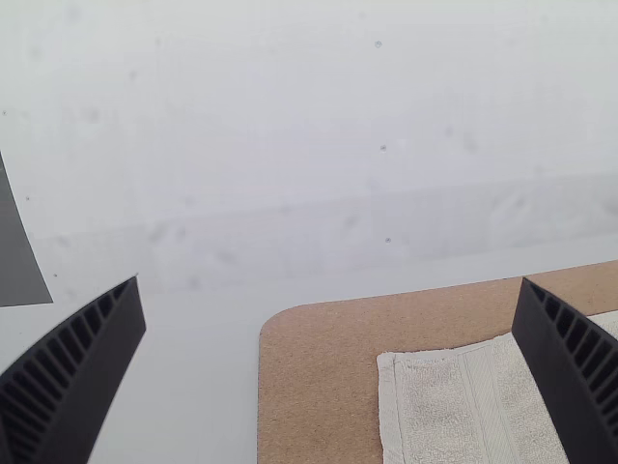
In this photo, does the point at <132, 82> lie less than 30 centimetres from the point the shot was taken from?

No.

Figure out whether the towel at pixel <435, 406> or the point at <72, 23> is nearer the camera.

The towel at pixel <435, 406>.

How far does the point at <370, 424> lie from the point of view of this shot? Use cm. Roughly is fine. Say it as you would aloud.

Thirty-four centimetres.

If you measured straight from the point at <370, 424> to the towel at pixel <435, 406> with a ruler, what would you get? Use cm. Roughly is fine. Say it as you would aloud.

Five centimetres.

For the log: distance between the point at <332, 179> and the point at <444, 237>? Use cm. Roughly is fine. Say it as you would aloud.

Twenty centimetres.

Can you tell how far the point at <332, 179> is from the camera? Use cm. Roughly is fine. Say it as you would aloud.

Seventy-five centimetres.

